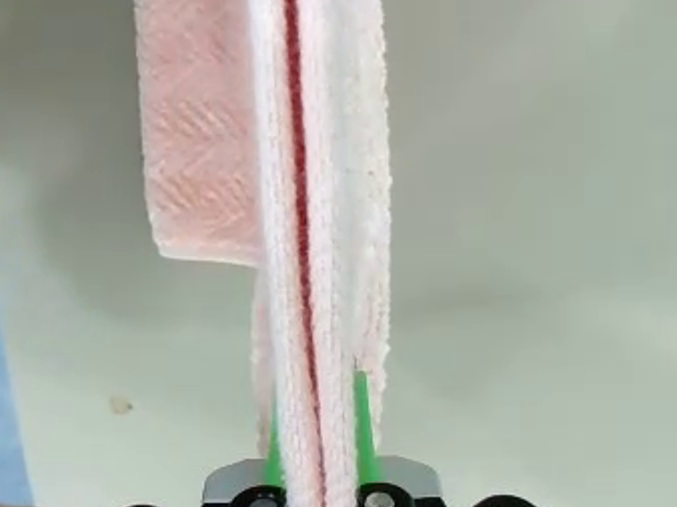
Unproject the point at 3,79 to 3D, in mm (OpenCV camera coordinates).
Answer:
(-249, -128, 490)

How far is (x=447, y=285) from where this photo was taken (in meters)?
0.500

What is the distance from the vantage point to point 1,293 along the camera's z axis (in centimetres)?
54.0

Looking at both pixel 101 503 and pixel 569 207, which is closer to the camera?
pixel 569 207

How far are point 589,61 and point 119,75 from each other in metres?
0.320

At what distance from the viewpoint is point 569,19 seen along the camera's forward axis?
17.28 inches

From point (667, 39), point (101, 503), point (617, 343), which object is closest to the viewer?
point (667, 39)

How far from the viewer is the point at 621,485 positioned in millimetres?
533

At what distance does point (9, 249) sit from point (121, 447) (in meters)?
0.185

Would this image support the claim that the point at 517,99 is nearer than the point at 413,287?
Yes

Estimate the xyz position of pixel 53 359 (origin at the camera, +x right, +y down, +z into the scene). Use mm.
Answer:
(-229, 87, 551)

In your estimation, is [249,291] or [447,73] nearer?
[447,73]

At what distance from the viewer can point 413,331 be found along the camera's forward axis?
512 mm

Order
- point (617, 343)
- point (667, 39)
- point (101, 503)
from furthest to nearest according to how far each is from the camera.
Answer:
1. point (101, 503)
2. point (617, 343)
3. point (667, 39)

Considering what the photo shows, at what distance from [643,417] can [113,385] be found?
413 mm

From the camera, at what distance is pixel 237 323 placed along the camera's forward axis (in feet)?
1.718

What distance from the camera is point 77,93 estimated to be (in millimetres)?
487

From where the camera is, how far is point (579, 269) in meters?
0.487

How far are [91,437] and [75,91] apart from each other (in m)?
0.282

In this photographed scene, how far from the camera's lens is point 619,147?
0.459m

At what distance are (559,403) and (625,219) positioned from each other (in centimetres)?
14.5

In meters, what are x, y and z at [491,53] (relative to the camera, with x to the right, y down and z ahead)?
(0.100, -0.129, 0.451)

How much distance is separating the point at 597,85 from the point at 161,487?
1.510 ft
